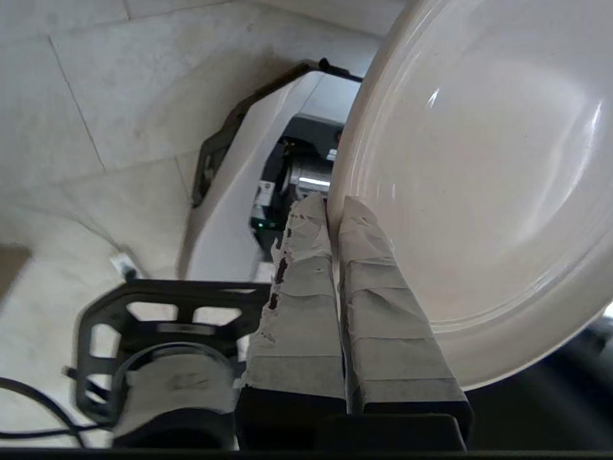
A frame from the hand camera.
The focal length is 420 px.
Prompt: what's the real distance pixel column 47, row 105 to pixel column 204, row 251
Response: 49.0 cm

Prompt: Please identify which of pixel column 195, row 231 and pixel column 176, row 151 is nearest the camera.
Response: pixel column 195, row 231

Prompt: What's the depth of pixel column 47, row 105 in this frame?
Response: 92.9 cm

Prompt: Could you work out the distance between pixel column 195, row 231 and pixel column 73, row 172?
Response: 37.5 cm

